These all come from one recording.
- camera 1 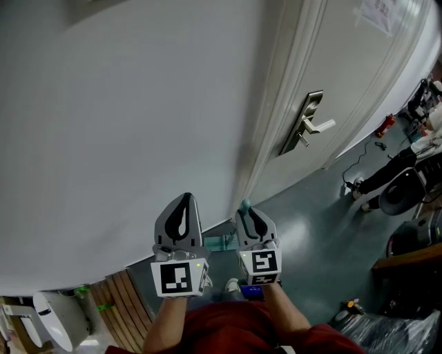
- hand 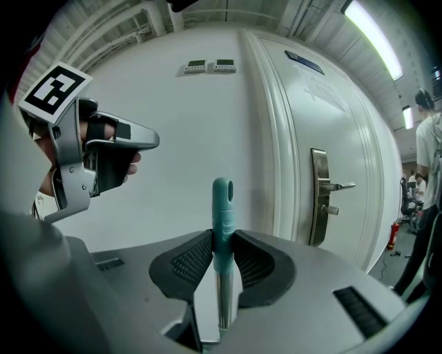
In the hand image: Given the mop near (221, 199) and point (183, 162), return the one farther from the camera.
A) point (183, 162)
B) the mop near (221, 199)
A)

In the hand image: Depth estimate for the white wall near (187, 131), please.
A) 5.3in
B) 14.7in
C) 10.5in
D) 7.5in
C)

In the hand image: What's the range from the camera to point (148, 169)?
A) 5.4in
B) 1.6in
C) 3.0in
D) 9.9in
D)

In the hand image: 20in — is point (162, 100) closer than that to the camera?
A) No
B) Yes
B)

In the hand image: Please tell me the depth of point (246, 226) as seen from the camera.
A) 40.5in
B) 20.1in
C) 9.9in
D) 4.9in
C)

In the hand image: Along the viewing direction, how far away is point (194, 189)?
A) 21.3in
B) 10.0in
B)

